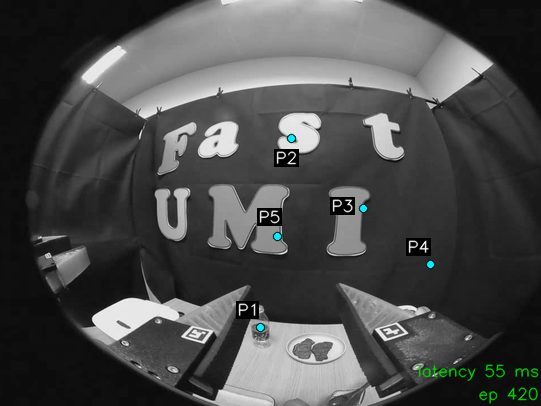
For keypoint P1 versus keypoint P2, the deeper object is keypoint P2.
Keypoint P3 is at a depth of 62.1 centimeters.
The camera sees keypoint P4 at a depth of 51.0 centimeters.
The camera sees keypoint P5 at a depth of 67.9 centimeters.
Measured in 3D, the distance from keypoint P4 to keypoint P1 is 74.9 centimeters.
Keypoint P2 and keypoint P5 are 44.8 centimeters apart.
